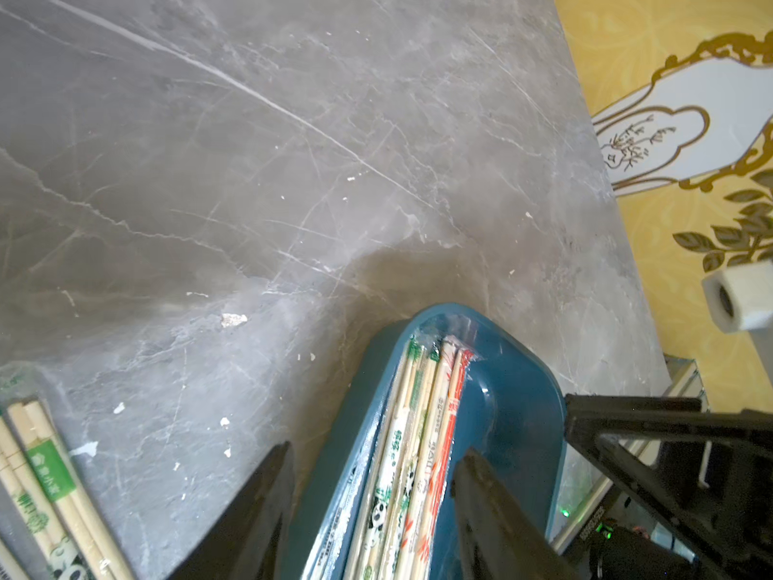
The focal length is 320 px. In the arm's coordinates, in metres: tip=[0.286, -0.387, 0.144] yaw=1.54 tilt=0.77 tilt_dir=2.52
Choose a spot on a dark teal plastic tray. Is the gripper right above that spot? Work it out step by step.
Dark teal plastic tray: at (512, 409)
Going straight down, the gripper lands at: (272, 394)
Offset right in the image ≈ 0.189 m
Offset up in the image ≈ -0.022 m
Image right, in the arm's axes = (cos(yaw), sin(yaw)) = (cos(1.54), sin(1.54)) = (0.031, 1.000)
Image up, in the arm's axes = (-sin(yaw), cos(yaw)) = (-1.000, 0.031)
Move = offset right * image right + offset up * image up = 0.189 * (0.031, 1.000) + (-0.022) * (-1.000, 0.031) = (0.028, 0.188) m
New position = tip + move = (0.286, -0.387) + (0.028, 0.188) = (0.314, -0.199) m
Distance to move = sqrt(0.028^2 + 0.188^2) = 0.190 m
Lined up (within 0.02 m)? 0.190 >= 0.02, so no
